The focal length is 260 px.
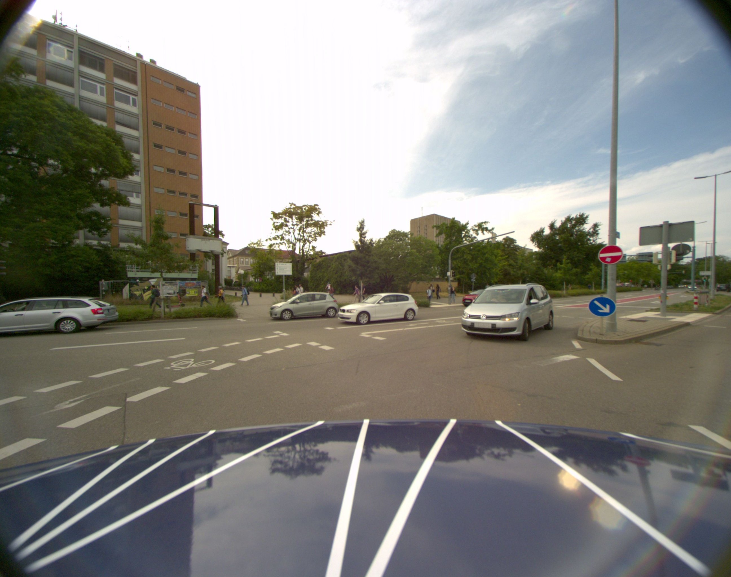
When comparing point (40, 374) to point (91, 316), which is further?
point (91, 316)

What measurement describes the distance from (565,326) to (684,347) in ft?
12.9

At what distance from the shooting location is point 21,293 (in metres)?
25.2

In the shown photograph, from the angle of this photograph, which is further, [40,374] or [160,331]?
[160,331]

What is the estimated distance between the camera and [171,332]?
1106cm

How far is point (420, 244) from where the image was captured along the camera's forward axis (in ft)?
97.6

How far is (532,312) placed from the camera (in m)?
7.92

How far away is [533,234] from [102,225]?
3179 inches

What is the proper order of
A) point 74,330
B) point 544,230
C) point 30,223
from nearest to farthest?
1. point 74,330
2. point 30,223
3. point 544,230

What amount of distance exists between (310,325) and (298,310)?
5.76ft

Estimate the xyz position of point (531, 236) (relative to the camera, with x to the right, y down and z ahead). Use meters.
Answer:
(43.32, -14.48, 67.75)

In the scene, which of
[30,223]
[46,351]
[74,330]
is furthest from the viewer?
[30,223]

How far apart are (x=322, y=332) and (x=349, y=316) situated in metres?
1.62

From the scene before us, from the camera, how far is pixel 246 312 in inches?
708

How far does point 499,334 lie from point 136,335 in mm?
13470

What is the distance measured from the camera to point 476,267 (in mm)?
35274

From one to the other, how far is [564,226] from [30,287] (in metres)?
88.0

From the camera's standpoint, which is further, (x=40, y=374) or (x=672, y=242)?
(x=672, y=242)

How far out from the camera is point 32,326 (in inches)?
385

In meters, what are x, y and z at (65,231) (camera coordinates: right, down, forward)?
(-22.42, -4.43, 19.08)

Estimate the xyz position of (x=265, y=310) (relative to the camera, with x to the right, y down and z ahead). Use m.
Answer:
(-7.47, 1.39, 18.97)

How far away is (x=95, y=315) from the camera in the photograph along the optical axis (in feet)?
34.7

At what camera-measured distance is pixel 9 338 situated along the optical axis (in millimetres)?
10141
